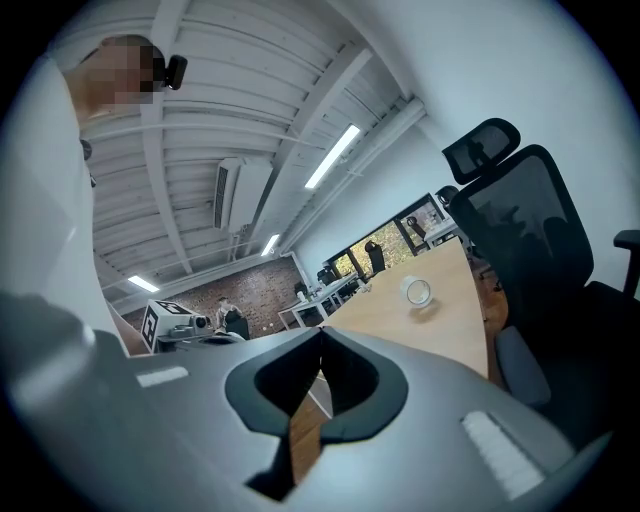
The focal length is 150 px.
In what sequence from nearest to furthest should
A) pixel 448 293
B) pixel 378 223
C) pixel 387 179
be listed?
pixel 448 293
pixel 387 179
pixel 378 223

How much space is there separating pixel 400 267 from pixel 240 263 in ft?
14.717

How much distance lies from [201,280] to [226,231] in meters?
1.837

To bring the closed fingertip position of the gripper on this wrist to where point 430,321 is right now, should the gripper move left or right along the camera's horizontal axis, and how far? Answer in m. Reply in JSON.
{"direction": "right", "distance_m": 0.310}

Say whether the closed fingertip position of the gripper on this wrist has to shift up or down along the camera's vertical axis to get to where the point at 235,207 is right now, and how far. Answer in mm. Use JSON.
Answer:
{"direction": "up", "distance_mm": 847}

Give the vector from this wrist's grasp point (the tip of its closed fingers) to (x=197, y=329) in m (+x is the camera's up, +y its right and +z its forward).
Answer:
(-0.058, -0.180, 0.070)

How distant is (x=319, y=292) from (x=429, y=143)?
3249 mm

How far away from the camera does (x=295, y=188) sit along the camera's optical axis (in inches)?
121.52

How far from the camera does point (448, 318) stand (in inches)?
12.31

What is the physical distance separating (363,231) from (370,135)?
2.088 meters

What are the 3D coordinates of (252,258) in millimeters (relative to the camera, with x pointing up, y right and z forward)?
(-89, -2195, 4520)

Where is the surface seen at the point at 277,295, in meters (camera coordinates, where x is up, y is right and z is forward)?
(-1.265, -1.419, 4.616)

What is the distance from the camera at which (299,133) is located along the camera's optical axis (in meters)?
1.640

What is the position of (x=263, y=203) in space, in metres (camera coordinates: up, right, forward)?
(0.976, -1.097, 2.644)

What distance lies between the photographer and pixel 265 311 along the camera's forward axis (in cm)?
431.4

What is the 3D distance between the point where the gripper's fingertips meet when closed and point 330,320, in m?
0.837

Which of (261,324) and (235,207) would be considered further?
(261,324)

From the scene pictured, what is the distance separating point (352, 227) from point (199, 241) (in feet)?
11.959

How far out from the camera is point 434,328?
31.8 centimetres

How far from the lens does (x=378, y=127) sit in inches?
89.91

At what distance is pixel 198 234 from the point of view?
2671mm

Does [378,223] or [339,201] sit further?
[339,201]

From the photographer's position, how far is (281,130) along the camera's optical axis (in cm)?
171.7

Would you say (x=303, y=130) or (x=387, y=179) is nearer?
(x=303, y=130)

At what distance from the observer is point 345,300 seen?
3.522 m

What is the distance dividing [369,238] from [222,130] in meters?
3.458

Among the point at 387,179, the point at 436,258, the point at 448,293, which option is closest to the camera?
the point at 448,293
